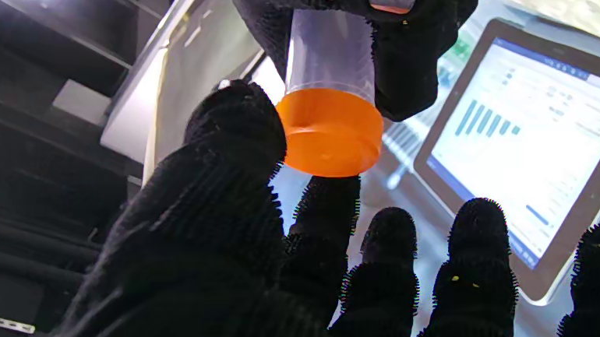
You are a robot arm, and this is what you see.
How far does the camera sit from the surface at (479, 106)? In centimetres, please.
About 81.2 centimetres from the camera.
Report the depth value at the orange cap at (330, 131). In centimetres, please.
It's 12.7 centimetres away.
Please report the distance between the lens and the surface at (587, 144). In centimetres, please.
Somewhere near 61.9 centimetres.
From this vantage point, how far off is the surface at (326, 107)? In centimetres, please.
About 12.9 centimetres from the camera.
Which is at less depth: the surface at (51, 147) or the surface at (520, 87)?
The surface at (520, 87) sits closer.
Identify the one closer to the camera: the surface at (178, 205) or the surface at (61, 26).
The surface at (178, 205) is nearer the lens.
